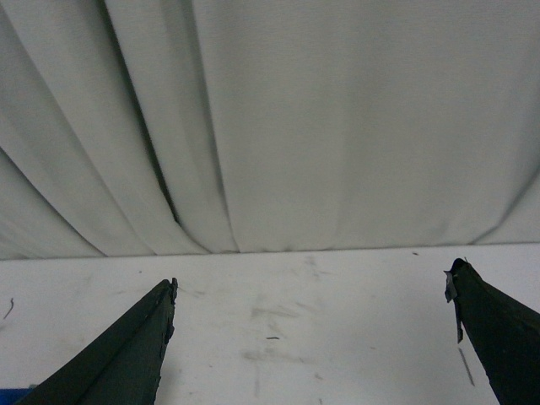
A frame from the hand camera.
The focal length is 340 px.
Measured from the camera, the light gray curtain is 32.5 cm away.
